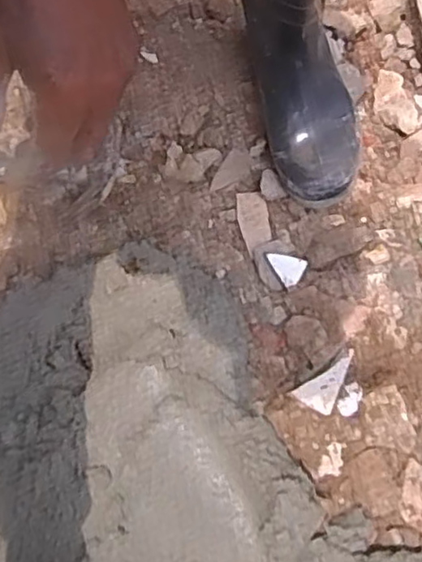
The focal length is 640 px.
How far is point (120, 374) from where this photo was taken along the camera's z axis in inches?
22.73

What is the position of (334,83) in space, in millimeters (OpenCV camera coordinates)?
(131, -208, 655)

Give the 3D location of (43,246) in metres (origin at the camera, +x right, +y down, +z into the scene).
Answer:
(-0.170, -0.037, 0.667)

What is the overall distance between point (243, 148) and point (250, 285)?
0.159 meters

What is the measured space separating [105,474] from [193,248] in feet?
0.724

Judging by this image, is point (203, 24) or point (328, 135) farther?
point (203, 24)

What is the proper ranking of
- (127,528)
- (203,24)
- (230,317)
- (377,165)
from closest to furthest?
(127,528) < (230,317) < (377,165) < (203,24)

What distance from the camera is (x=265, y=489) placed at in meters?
0.528

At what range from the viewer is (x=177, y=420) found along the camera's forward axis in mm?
557

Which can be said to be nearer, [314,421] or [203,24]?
[314,421]

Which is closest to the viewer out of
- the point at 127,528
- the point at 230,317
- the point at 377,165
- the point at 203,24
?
the point at 127,528

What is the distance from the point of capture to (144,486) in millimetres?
555

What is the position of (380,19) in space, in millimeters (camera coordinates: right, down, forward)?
(209, -321, 746)

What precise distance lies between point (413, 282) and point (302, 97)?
0.701 ft

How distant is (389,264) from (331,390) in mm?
132

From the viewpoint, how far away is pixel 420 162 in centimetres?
65.9

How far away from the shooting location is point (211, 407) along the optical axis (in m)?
0.554

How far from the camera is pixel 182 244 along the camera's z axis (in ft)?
2.171

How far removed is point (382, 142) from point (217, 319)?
0.276 m

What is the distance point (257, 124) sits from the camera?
2.339ft

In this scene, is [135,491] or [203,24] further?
[203,24]

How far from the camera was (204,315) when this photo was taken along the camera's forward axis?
593 mm

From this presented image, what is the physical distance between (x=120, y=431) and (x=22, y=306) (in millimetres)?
159
